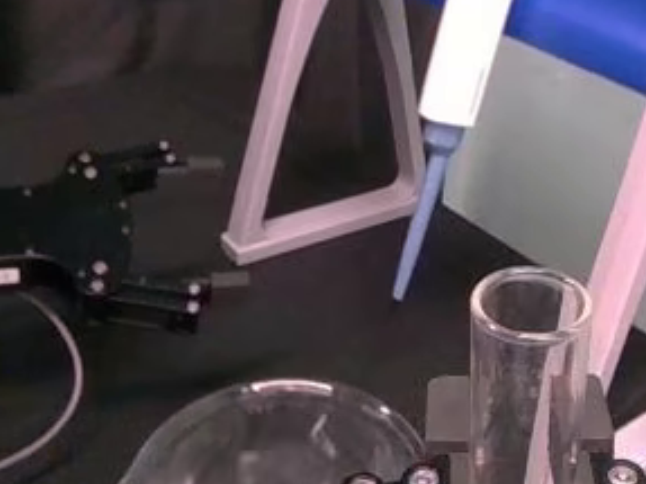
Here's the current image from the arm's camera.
What's the distance from my viewpoint to the test tube at <532, 408>? Use centimetres. Leave out the unit.
13
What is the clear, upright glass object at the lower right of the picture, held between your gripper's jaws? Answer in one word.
Tube
So is the spot at <410, 390> further from the camera than 100 centimetres, would you say?
No
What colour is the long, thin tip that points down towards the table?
Blue
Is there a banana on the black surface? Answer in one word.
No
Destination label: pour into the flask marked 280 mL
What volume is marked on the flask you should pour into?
280 mL
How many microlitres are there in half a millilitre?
500 microlitres
